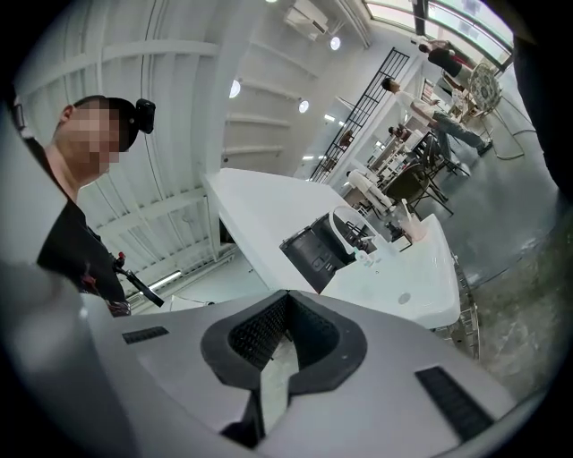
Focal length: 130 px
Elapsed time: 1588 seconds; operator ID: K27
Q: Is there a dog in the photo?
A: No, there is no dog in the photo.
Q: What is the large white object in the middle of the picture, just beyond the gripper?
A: It is a white table.
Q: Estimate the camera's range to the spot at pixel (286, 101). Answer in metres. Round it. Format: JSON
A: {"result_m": 4.2}
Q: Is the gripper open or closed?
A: The gripper looks closed, with the tips of its black jaws meeting.
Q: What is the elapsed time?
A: The elapsed time is 1588 seconds.
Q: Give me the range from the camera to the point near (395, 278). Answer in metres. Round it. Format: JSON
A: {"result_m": 0.5}
